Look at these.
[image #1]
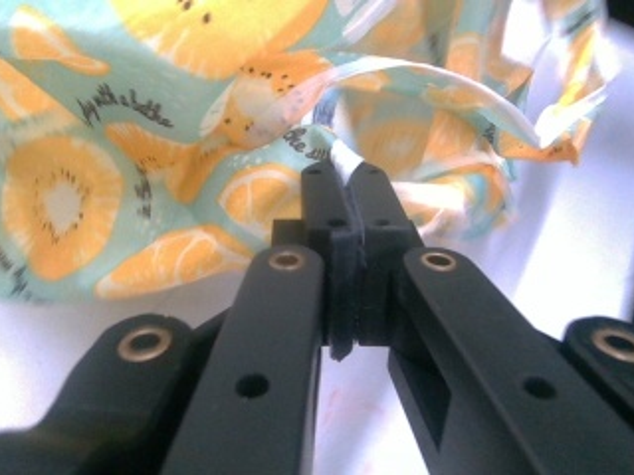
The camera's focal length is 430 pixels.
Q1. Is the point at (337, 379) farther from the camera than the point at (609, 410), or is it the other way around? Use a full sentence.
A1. From the camera's viewpoint, the farther of the point at (337, 379) and the point at (609, 410) is the point at (337, 379).

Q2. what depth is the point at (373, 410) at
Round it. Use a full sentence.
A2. The camera is separated from the point at (373, 410) by 19 centimeters.

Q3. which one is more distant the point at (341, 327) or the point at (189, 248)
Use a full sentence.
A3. Of the point at (341, 327) and the point at (189, 248), the more distant from the viewpoint is the point at (189, 248).

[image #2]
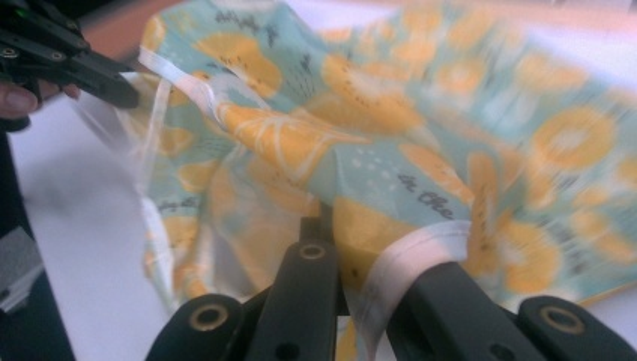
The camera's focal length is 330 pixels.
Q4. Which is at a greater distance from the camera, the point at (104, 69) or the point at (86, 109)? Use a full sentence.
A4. As for the point at (104, 69) and the point at (86, 109), the farther away is the point at (86, 109).

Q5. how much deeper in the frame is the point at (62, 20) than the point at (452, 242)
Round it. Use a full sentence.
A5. From the camera, the point at (62, 20) is more distant than the point at (452, 242) by 16 centimeters.

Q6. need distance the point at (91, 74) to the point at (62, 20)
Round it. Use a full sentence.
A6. The point at (62, 20) lies at a distance from the point at (91, 74) of about 4 centimeters.

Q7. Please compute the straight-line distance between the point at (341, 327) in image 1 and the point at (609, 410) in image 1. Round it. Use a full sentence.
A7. From the point at (341, 327) in image 1 to the point at (609, 410) in image 1 it is 5 centimeters.

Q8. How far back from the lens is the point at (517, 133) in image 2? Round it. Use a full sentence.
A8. Looking through the camera, the point at (517, 133) in image 2 is about 25 centimeters away.

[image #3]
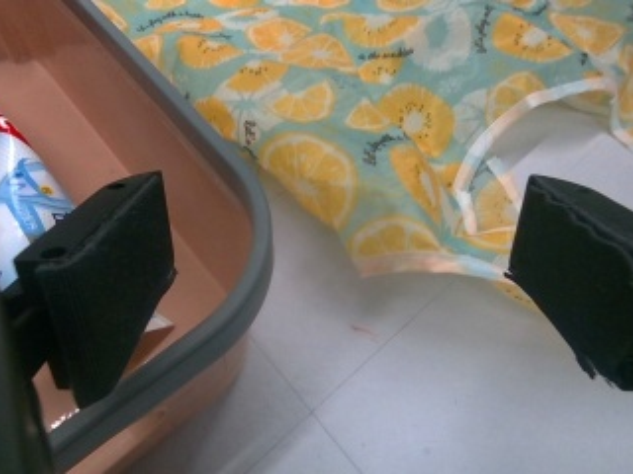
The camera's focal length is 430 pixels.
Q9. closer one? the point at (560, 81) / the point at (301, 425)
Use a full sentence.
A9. Of the point at (560, 81) and the point at (301, 425), the one in front from the camera's view is the point at (301, 425).

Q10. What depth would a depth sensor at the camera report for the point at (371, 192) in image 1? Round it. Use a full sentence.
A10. The point at (371, 192) in image 1 is at a depth of 10 centimeters.

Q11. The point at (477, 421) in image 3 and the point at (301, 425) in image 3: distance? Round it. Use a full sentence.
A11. Between the point at (477, 421) in image 3 and the point at (301, 425) in image 3, the distance is 7 centimeters.

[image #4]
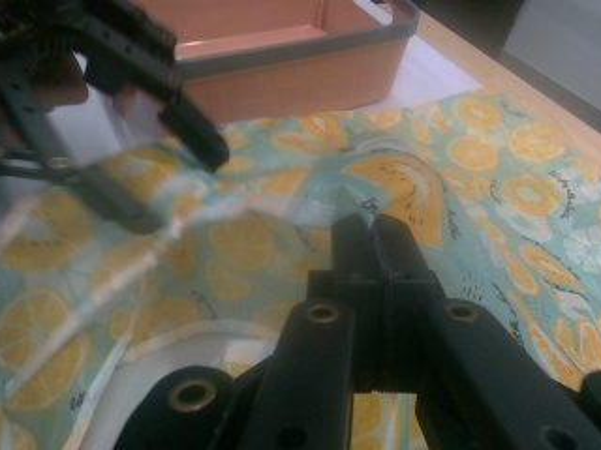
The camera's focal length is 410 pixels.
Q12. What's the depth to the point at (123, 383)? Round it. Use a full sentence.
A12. The point at (123, 383) appears at a camera distance of 22 centimeters.

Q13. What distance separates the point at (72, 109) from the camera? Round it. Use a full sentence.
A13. The z-distance from the camera to the point at (72, 109) is 39 centimeters.

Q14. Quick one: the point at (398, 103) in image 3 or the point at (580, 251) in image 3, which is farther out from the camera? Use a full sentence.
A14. Between the point at (398, 103) in image 3 and the point at (580, 251) in image 3, the one that lies farther from the camera is the point at (398, 103) in image 3.

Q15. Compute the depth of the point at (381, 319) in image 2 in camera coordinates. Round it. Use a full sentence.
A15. The camera sees the point at (381, 319) in image 2 at a depth of 7 centimeters.

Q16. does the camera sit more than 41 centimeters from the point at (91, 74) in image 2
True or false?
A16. False

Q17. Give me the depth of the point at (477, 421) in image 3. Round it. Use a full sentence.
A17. The point at (477, 421) in image 3 appears at a camera distance of 17 centimeters.

